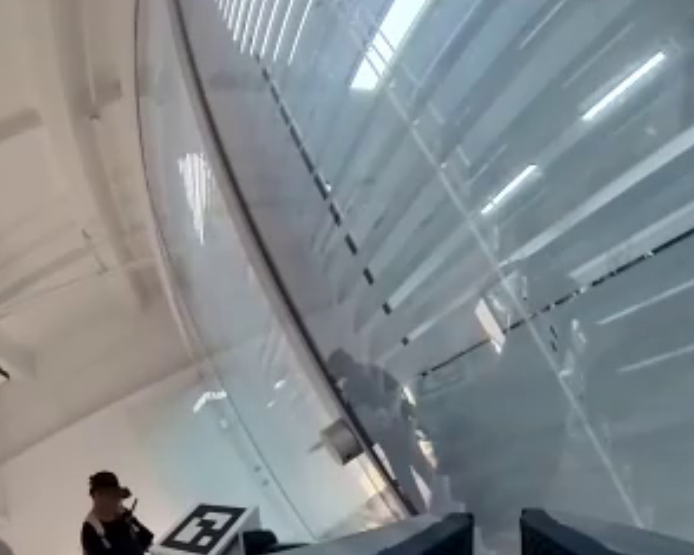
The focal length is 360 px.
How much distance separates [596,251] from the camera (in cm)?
9.3

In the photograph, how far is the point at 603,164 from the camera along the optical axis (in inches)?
3.34

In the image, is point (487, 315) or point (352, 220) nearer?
point (487, 315)

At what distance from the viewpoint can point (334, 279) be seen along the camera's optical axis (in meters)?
0.262

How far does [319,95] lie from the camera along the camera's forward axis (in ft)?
0.706

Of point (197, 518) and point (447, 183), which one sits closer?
point (447, 183)

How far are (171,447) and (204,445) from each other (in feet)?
0.791

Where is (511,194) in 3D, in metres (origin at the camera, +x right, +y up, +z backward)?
(0.056, 0.031, -0.118)

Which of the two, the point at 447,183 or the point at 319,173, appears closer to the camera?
the point at 447,183

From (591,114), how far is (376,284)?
149 mm

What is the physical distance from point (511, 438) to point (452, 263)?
0.299ft

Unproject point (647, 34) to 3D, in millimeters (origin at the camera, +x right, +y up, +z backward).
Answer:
(70, 70, -64)

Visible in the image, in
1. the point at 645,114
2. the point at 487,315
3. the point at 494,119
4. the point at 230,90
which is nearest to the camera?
the point at 645,114

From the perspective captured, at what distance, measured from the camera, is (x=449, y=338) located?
17.0 cm

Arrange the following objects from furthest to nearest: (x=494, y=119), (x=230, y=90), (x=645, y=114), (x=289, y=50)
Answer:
(x=230, y=90) > (x=289, y=50) > (x=494, y=119) > (x=645, y=114)

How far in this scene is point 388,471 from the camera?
0.755 feet

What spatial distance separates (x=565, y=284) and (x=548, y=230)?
0.065ft

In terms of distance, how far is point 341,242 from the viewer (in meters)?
0.238

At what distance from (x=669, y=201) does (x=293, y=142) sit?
234 mm

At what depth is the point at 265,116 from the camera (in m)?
0.289

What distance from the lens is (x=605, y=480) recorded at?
10.4cm

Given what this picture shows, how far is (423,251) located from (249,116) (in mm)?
229

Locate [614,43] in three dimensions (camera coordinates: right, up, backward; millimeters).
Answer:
(65, 69, -73)
